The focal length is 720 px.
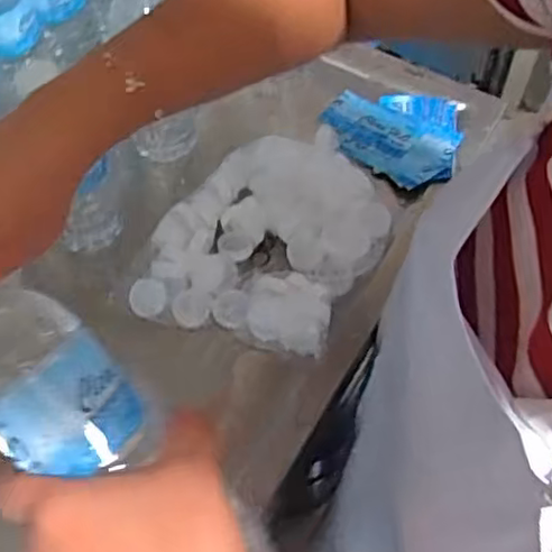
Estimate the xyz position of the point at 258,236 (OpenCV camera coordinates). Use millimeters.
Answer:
(-16, -36, 648)

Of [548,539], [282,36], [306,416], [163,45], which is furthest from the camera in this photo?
[306,416]

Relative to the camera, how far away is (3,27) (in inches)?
23.46

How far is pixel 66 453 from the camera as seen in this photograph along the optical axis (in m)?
0.301

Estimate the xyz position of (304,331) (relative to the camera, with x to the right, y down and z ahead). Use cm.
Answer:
(2.3, 4.5, 59.1)

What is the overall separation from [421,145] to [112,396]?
1.527ft

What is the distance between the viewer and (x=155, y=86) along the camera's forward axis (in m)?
0.355

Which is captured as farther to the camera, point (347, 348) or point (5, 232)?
point (347, 348)

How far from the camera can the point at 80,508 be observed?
0.284 m

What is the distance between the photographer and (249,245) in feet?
2.093

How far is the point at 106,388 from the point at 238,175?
1.253 feet

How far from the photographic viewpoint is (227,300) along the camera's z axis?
609 mm

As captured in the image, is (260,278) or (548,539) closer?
(548,539)

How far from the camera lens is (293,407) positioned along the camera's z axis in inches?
23.14

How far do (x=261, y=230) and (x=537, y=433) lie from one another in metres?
0.410

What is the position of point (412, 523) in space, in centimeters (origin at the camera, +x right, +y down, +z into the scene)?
(6.2, 11.3, 33.8)

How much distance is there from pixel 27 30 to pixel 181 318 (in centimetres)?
28.0

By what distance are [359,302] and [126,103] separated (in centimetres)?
34.2

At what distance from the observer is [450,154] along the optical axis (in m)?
0.686

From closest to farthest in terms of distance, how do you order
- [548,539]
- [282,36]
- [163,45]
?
[548,539] < [163,45] < [282,36]

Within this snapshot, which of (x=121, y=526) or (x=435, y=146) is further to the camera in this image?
(x=435, y=146)

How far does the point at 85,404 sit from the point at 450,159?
0.477 m

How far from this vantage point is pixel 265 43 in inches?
15.50
